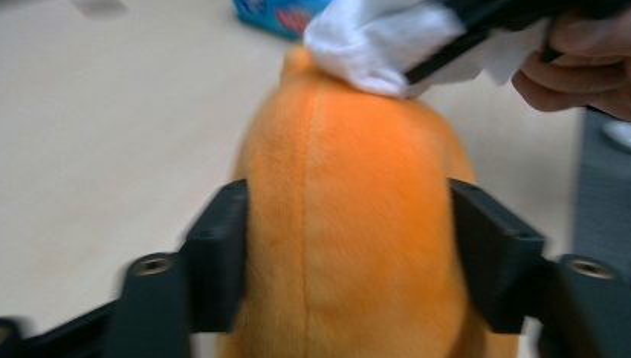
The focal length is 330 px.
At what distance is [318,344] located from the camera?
75 mm

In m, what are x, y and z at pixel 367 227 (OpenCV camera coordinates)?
(0.012, 0.011, 0.078)

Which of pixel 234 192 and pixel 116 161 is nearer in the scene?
pixel 234 192

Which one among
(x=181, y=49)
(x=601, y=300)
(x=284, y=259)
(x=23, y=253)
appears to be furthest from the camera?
(x=181, y=49)

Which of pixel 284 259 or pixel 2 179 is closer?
pixel 284 259

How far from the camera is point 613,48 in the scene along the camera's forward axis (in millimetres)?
115

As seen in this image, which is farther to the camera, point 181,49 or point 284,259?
point 181,49

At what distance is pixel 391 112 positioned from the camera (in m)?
0.102

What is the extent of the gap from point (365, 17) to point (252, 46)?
0.273 metres

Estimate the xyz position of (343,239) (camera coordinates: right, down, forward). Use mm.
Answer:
(6, 14, 77)

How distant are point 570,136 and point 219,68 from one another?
1.041 feet

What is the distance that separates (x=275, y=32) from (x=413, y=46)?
0.307m

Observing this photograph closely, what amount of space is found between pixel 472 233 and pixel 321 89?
54 mm

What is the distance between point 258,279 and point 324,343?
0.021m

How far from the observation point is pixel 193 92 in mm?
287

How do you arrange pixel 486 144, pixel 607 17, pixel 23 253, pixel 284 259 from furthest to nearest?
pixel 486 144
pixel 23 253
pixel 607 17
pixel 284 259

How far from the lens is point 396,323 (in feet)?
0.252

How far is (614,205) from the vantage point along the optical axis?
3.494 feet

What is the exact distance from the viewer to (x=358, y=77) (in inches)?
4.13

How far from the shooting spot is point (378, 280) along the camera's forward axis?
0.251ft

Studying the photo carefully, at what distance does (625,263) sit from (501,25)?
3.944 feet

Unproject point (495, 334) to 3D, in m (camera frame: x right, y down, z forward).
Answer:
(0.045, 0.039, 0.083)

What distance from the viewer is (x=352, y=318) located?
0.076m
